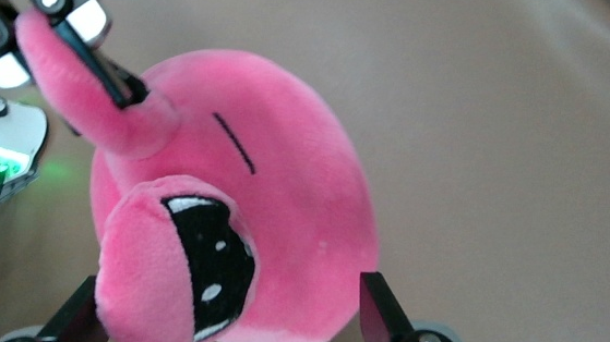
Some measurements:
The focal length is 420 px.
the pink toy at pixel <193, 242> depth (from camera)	14cm
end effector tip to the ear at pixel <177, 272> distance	4cm
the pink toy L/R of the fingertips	Left
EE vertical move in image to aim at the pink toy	Up
